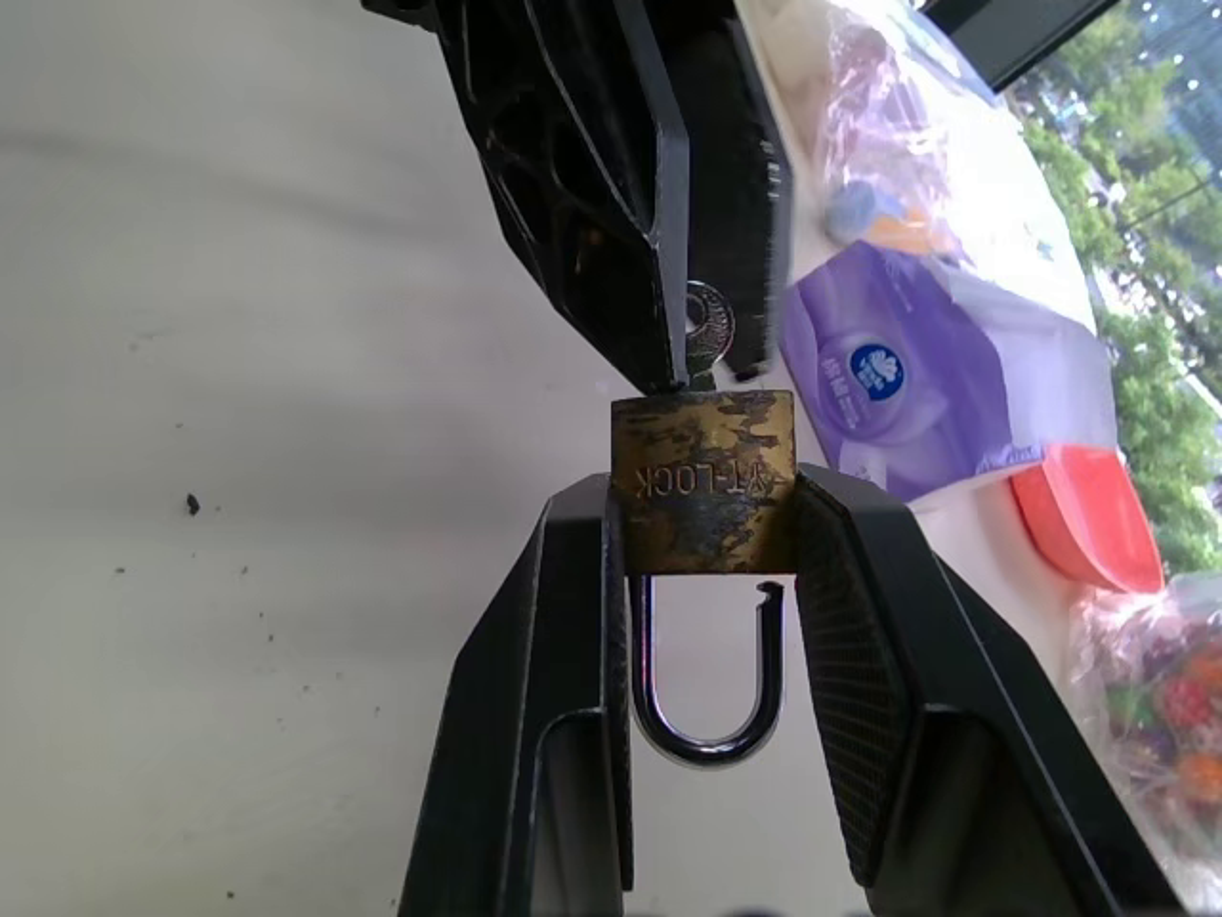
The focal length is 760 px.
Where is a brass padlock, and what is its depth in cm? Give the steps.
Location: (701, 459)
Edge pixels: (613, 483), (793, 481)
Apparent size = √((793 - 613)² + (483 - 481)²) = 180 px
Real size ≈ 2.3 cm
Depth = focal length × real size / apparent size = 760 × 2.3 / 180 = 9.7 cm
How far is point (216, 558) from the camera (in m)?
0.170
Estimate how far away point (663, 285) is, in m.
0.100
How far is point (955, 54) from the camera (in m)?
0.421
